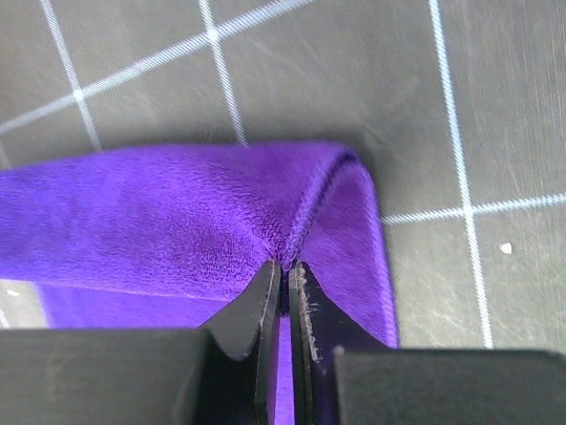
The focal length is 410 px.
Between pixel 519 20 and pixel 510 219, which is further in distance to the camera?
pixel 510 219

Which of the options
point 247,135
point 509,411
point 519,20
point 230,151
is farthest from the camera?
point 247,135

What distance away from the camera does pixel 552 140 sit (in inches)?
6.20

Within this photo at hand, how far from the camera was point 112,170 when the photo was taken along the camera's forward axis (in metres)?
0.217

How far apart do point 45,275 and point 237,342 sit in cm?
17.8

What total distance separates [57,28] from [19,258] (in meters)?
0.141

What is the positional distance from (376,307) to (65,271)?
155 millimetres

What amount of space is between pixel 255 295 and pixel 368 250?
0.340 ft

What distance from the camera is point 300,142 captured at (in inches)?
8.05

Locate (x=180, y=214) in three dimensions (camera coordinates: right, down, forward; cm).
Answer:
(-4.6, 0.1, 18.7)

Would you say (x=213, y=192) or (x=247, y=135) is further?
(x=247, y=135)

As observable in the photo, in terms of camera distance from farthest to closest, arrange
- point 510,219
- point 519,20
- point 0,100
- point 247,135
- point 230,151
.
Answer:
point 0,100 → point 247,135 → point 230,151 → point 510,219 → point 519,20

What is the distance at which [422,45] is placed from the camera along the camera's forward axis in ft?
0.553

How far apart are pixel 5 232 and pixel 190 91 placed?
0.420 ft

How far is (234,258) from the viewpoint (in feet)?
0.541

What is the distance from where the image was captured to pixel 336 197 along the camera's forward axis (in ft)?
0.621

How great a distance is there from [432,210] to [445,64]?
6.3 centimetres

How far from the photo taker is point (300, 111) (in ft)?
0.657

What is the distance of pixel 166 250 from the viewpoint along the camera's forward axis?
0.183 m

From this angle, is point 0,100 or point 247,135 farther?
point 0,100

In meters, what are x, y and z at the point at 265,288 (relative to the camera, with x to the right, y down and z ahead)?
(-0.005, 0.021, 0.112)

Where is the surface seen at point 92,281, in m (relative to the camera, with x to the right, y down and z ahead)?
(-0.091, 0.033, 0.198)

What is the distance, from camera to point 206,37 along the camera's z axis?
21.1cm
